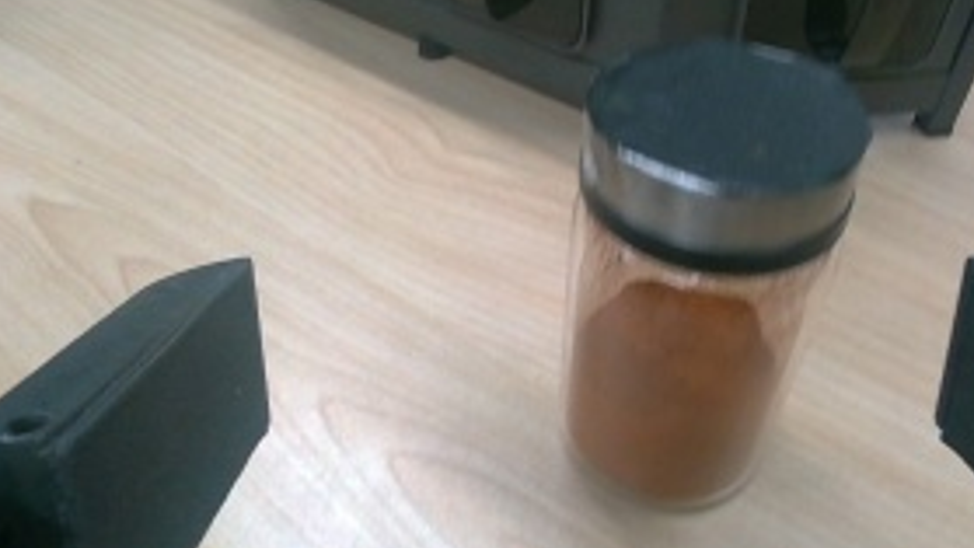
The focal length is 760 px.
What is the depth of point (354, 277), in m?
0.264
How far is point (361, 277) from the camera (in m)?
0.264
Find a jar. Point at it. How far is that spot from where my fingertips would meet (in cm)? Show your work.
Where the fingertips would meet: at (596, 282), depth ≈ 11.2 cm
Jar: at (724, 123), depth ≈ 14.1 cm
Forward = object depth - fingertip depth = 14.1 - 11.2 = 2.9 cm
Right of the fingertips ≈ 2.6 cm
Down from the fingertips ≈ -2.8 cm
Total distance = √(forward² + right² + down²) = √(2.9² + 2.6² + (-2.8)²) = 4.8 cm
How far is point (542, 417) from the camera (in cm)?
22.1
